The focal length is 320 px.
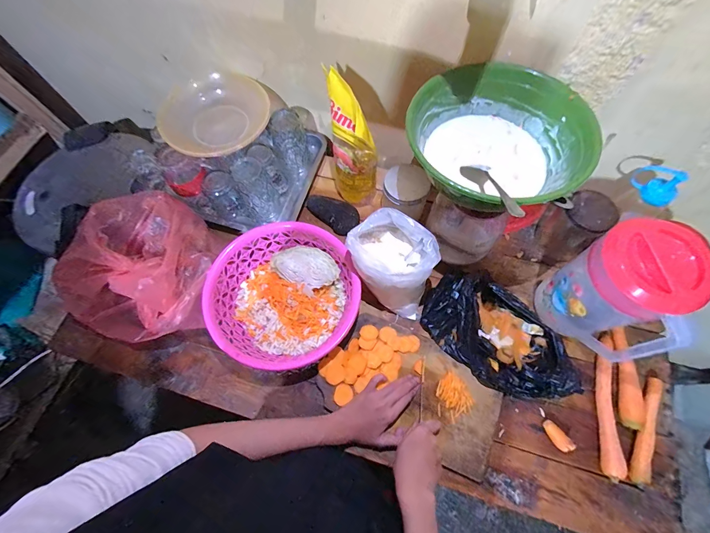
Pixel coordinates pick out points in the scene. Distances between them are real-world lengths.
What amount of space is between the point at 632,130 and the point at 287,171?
63.4cm

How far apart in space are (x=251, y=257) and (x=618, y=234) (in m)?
0.59

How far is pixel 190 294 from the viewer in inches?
21.49

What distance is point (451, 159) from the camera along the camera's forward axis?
1.610 ft

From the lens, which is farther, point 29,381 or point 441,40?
point 29,381

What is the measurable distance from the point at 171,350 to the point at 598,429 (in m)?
0.75

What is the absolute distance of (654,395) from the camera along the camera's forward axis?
0.54m

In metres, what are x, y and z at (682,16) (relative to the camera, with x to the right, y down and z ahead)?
(0.408, -0.312, 0.404)

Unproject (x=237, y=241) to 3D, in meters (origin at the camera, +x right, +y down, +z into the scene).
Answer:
(-0.217, -0.047, 0.600)

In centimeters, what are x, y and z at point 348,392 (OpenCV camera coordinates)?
(-1.1, 21.3, 54.9)

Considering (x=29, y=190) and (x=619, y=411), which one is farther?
(x=29, y=190)

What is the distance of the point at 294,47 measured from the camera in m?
0.61

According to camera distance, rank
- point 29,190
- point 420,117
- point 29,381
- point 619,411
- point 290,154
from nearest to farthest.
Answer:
1. point 420,117
2. point 619,411
3. point 290,154
4. point 29,190
5. point 29,381

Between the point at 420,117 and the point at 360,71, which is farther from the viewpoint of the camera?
the point at 360,71

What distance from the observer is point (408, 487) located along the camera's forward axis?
1.334ft

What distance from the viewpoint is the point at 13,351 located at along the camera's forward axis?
1216mm

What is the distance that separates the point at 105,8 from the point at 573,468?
4.713 feet

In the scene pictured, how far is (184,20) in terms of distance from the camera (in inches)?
36.58

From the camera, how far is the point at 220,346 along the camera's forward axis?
0.50m

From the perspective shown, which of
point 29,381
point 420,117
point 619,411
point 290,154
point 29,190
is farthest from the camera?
point 29,381

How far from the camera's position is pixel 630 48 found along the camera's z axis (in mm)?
448

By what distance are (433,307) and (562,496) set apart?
345mm

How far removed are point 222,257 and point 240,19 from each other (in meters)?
0.44
